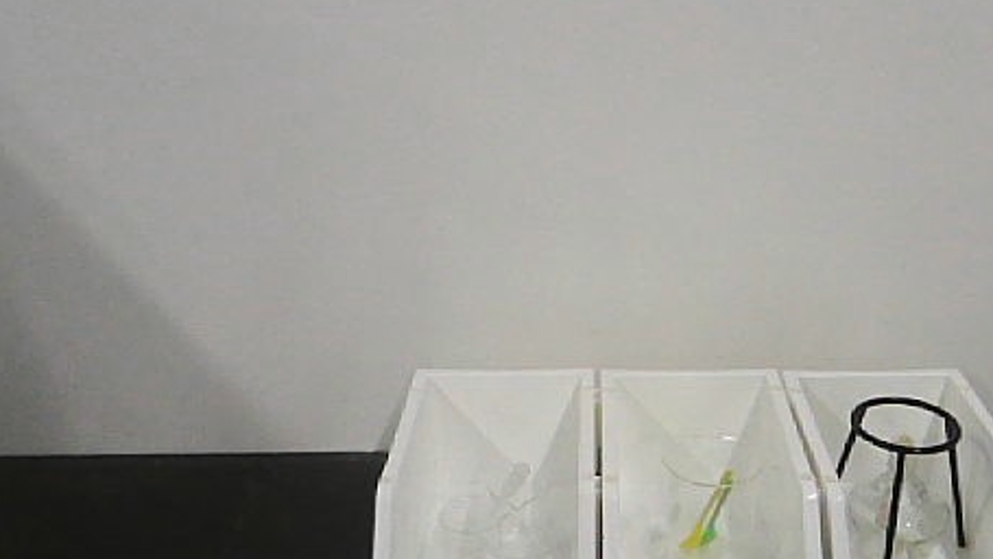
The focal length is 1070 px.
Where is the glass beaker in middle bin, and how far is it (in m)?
(701, 483), 0.938 m
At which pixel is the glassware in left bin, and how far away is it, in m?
(474, 533), 0.878 m
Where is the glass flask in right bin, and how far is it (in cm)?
(917, 505), 84.8 cm
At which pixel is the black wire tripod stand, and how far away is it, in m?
(858, 435), 0.925 m
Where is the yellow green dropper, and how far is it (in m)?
(703, 536), 0.856 m
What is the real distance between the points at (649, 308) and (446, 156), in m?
0.223
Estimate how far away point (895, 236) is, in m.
0.939
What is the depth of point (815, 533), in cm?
75.4
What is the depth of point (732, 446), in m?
0.939
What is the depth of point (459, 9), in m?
0.858
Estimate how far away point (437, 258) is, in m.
0.943
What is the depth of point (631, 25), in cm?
86.7
